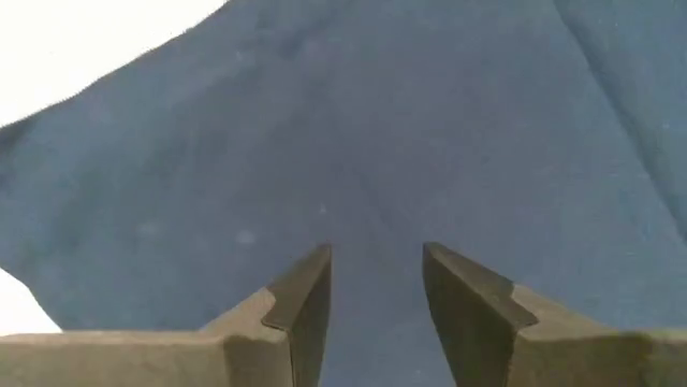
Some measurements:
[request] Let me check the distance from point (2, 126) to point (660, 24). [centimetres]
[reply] About 25.8 centimetres
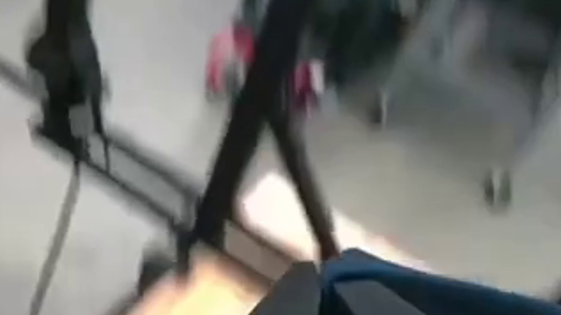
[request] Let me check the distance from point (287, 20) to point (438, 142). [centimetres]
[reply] About 238.5 centimetres
